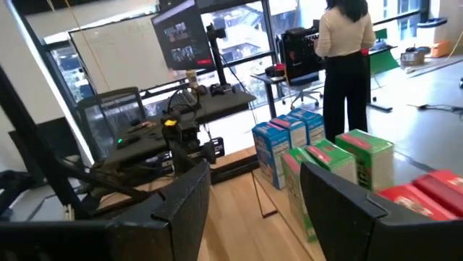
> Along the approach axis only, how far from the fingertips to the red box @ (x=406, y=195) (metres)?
0.101 m.
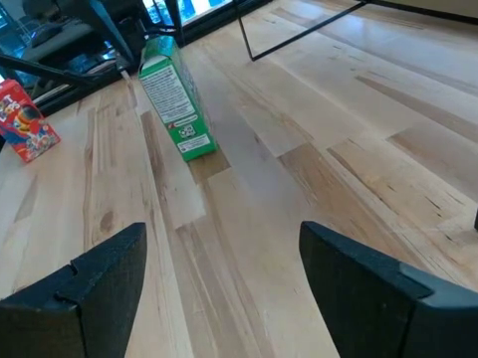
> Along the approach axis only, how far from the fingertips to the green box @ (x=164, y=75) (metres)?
0.238 m.
